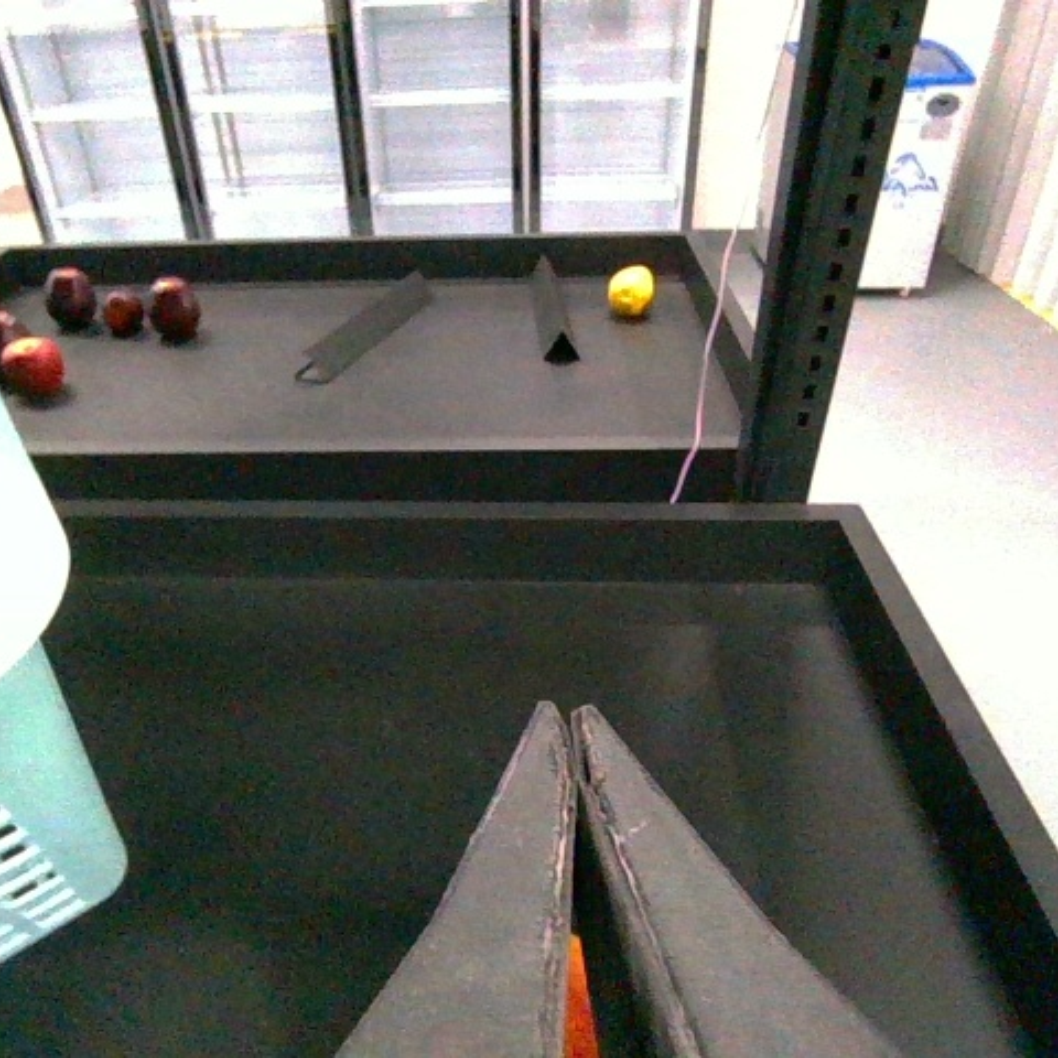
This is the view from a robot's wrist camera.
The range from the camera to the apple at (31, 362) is 113 centimetres.
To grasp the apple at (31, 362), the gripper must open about 8 centimetres.
